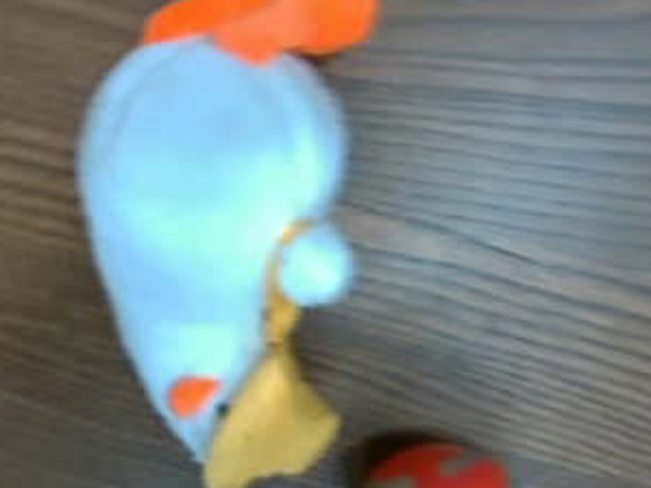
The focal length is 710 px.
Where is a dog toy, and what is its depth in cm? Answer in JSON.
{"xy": [212, 136], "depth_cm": 17.0}
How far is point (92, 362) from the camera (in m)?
0.255
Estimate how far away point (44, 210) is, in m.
0.247
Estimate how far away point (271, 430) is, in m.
0.205
